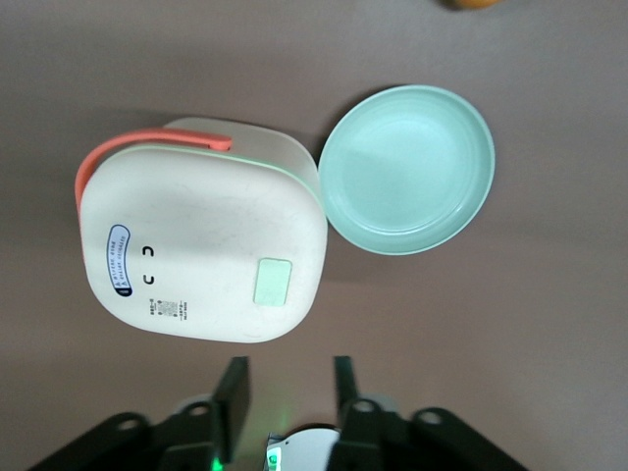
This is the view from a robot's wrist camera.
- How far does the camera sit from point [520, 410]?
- 65.2 centimeters
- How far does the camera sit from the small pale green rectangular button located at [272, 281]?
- 29.2 centimeters
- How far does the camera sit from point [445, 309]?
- 54.4 centimeters
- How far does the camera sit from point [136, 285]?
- 28.9 centimeters
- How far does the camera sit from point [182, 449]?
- 8.2 centimeters
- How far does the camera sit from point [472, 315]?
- 55.0 centimeters
